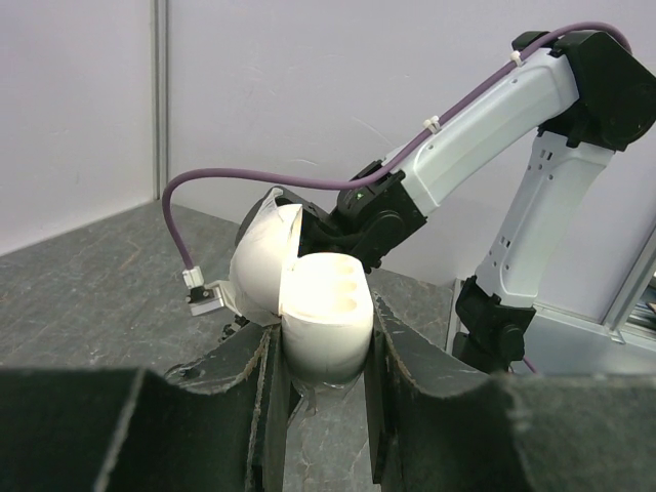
* **measured depth of the point at (332, 100):** 78.6cm.
* **line length the point at (409, 24) to the point at (597, 203):** 45.6cm.
* **distance camera to the point at (409, 24):** 69.6cm.
* **estimated depth of the point at (300, 64):** 78.0cm.
* **closer to camera (the point at (456, 339) vs the point at (556, 209)):** The point at (556, 209).
